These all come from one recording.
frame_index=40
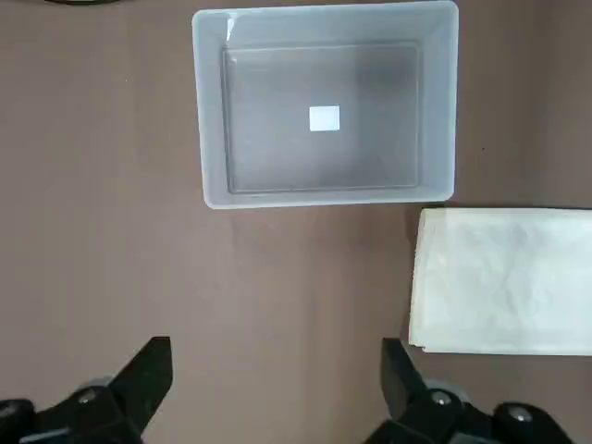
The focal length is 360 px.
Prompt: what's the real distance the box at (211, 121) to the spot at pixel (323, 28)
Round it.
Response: ~20 cm

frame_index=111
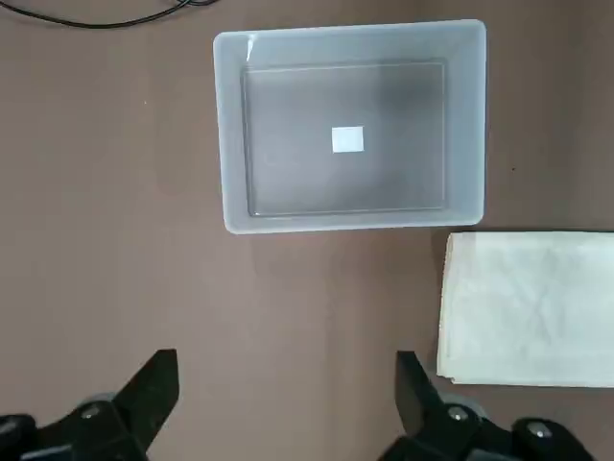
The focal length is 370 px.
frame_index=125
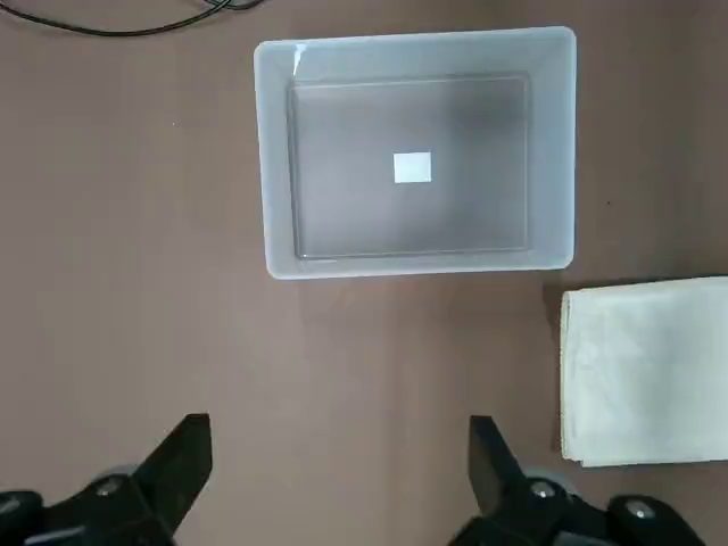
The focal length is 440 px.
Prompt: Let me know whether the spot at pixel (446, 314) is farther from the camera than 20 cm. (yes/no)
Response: Yes

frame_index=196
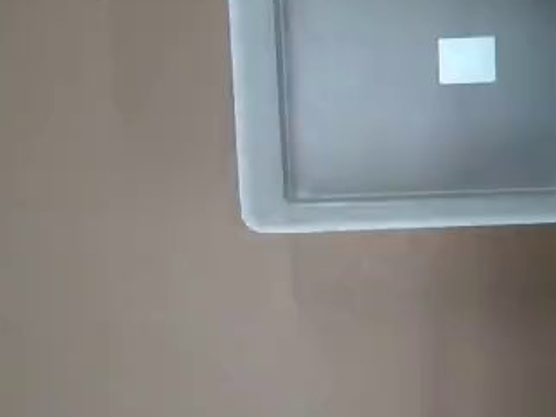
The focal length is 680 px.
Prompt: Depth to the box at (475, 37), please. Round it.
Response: ~53 cm

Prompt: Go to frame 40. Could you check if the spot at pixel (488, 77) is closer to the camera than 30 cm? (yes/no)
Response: No

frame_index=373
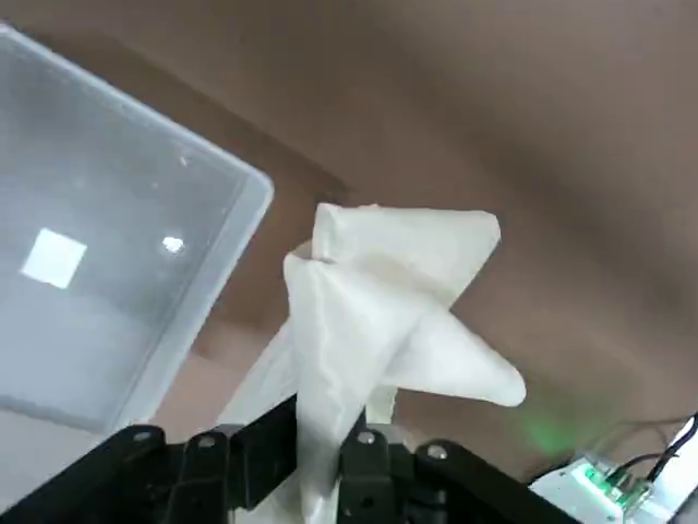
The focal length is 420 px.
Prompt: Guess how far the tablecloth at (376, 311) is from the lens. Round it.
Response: ~14 cm

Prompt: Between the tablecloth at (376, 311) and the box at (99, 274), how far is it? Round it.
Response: ~33 cm

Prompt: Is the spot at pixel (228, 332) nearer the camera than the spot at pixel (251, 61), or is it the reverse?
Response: The spot at pixel (251, 61)

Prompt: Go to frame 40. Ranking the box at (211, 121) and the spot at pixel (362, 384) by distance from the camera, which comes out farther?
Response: The spot at pixel (362, 384)

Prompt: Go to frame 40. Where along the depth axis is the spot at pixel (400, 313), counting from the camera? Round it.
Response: ~59 cm

